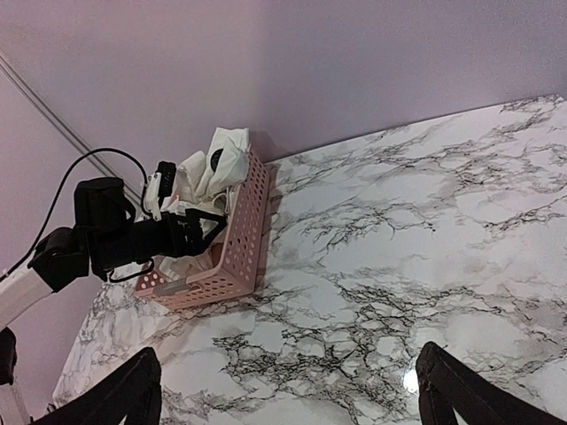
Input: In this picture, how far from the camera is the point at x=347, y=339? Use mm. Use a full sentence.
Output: The point at x=347, y=339 sits 307 millimeters from the camera.
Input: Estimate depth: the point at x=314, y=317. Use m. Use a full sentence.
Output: The point at x=314, y=317 has a depth from the camera of 0.348 meters.
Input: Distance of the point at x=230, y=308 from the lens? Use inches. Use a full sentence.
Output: The point at x=230, y=308 sits 17.0 inches from the camera.
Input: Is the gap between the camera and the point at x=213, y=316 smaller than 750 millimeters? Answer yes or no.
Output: yes
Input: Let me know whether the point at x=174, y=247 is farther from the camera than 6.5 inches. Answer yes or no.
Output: yes
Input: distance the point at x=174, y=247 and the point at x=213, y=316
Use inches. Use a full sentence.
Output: Taking depth into account, the point at x=174, y=247 and the point at x=213, y=316 are 4.9 inches apart.
